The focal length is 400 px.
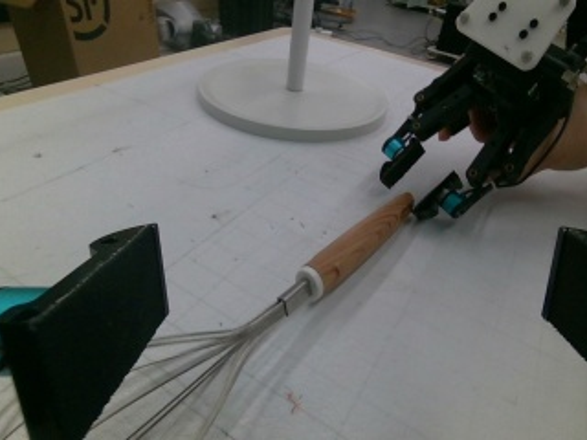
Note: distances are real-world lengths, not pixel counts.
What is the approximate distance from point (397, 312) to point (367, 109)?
277 mm

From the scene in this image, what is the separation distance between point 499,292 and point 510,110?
11.8 centimetres

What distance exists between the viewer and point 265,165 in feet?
1.108

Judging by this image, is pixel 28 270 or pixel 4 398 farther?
pixel 28 270

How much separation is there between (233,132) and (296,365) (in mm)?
251

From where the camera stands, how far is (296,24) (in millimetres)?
407

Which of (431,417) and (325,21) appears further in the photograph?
(325,21)

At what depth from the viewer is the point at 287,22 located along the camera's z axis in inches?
127.58

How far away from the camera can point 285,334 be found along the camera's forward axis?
20.4cm

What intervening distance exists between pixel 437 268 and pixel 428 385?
89mm

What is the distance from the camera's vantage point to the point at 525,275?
0.844 ft

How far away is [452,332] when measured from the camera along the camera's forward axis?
214 mm

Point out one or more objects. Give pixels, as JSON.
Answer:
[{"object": "wires", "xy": [202, 365]}]

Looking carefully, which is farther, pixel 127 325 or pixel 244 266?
pixel 244 266

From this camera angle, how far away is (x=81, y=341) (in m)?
0.066

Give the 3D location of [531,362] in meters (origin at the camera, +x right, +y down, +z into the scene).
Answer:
(0.126, 0.075, 0.203)

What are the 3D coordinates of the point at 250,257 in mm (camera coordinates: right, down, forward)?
(-26, 23, 247)

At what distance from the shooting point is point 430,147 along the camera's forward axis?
40.5 cm
